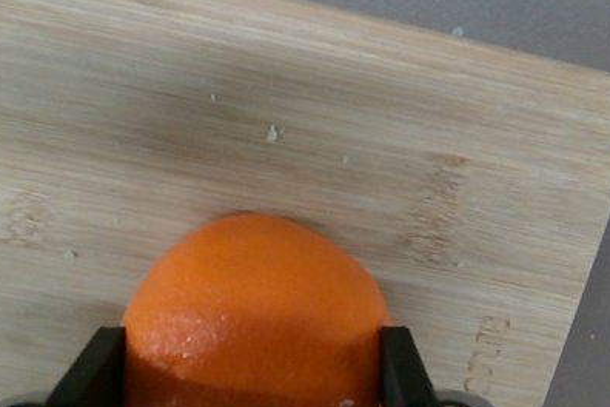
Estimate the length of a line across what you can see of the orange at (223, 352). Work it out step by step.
Physical size ≈ 6.2 cm
Opposite edges: (127, 352), (378, 352)
Size in pixels = 378 - 127 = 251 px
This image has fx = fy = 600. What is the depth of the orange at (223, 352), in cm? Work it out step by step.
Distance = focal length · physical size / size in pixels = 600 · 6.2 / 251 = 14.8 cm
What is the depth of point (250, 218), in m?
0.173
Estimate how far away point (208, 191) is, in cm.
18.4
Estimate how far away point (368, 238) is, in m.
0.189
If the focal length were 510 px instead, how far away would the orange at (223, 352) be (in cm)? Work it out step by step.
Distance = focal length · physical size / size in pixels = 510 · 6.2 / 251 = 12.6 cm
